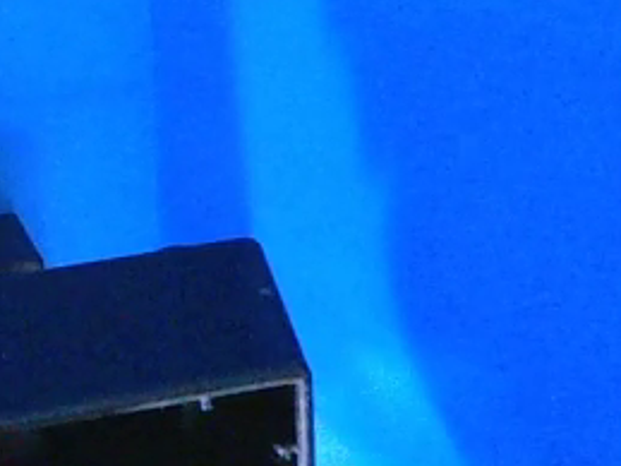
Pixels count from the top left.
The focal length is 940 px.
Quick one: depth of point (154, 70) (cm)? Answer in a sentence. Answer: Relative to the camera, point (154, 70) sits at a depth of 14.1 centimetres.
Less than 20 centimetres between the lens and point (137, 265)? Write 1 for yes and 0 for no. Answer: 1
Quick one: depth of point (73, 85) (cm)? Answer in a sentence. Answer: The estimated depth of point (73, 85) from the camera is 14.0 centimetres.
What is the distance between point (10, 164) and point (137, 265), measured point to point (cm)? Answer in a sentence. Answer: The 3D distance between point (10, 164) and point (137, 265) comes to 6.4 centimetres.
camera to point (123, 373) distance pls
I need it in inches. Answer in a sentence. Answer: Relative to the camera, point (123, 373) sits at a depth of 2.8 inches.
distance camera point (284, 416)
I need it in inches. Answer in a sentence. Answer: Point (284, 416) lies at roughly 3.0 inches from the camera.
